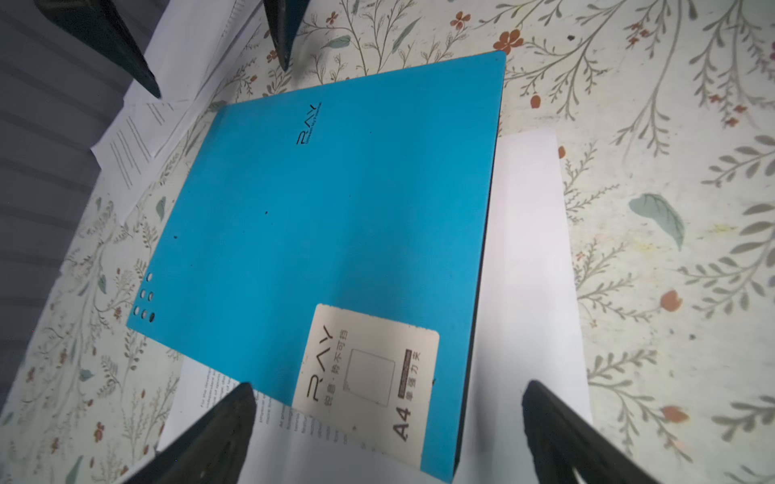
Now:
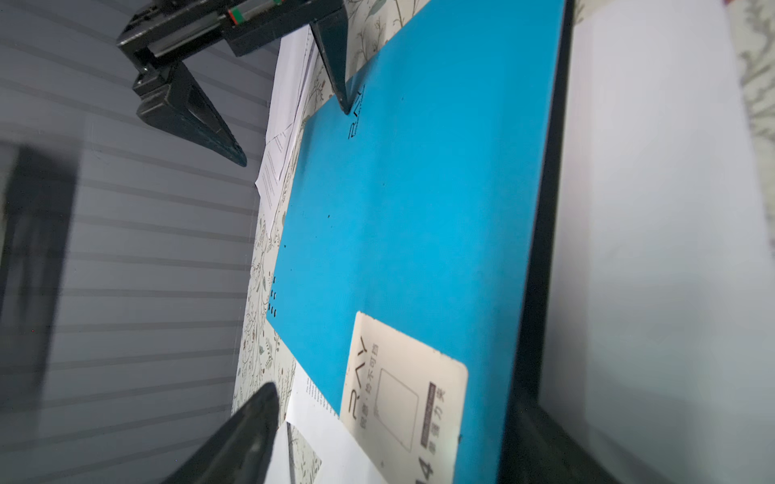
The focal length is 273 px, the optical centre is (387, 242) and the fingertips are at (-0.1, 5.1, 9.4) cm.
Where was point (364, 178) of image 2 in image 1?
[316, 183]
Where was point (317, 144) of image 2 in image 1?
[237, 135]
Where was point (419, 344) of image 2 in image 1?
[394, 323]
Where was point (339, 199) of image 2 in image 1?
[278, 196]
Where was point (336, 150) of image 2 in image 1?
[272, 148]
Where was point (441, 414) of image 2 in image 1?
[417, 369]
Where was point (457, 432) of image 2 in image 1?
[432, 378]
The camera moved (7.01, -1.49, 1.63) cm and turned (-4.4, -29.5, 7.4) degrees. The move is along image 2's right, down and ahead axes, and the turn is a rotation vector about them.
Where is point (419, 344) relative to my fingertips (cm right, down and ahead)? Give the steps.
Match in image 1: (394, 323)
Lens distortion: small
Corrected for the turn = (394, 323) rotated by (4.4, 29.5, -7.4) degrees = (560, 300)
Shift in x = 560 - 419 = 141 px
Pixels from centre = 560 - 387 = 173 px
Depth = (focal length * move right - pixels from centre * move ahead) / shift = (273 * 7.01 - 173 * 1.63) / 141 = (1913.73 - 281.99) / 141 = 1631.74 / 141 = 11.6 cm
Right of the camera: about 1.4 cm
Down from the camera: about 4.1 cm
Offset = (right, down, depth) - fingertips = (1.4, 4.1, 11.6) - (-0.1, 5.1, 9.4) = (1.5, -1.0, 2.2) cm
Is that point where the fingertips would close? no
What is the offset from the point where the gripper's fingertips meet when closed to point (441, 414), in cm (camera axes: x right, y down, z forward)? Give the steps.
Match in image 1: (417, 369)
Lens distortion: small
Corrected for the turn = (417, 369) rotated by (4.4, 29.5, -7.4) degrees = (599, 355)
Shift in x = 599 - 441 = 158 px
Pixels from centre = 599 - 387 = 212 px
Depth = (focal length * move right - pixels from centre * move ahead) / shift = (273 * 7.01 - 212 * 1.63) / 158 = (1913.73 - 345.56) / 158 = 1568.17 / 158 = 9.9 cm
Right of the camera: about 2.0 cm
Down from the camera: about 5.8 cm
Offset = (right, down, depth) - fingertips = (2.0, 5.8, 9.9) - (-0.1, 5.1, 9.4) = (2.1, 0.7, 0.5) cm
Is that point where the fingertips would close? maybe
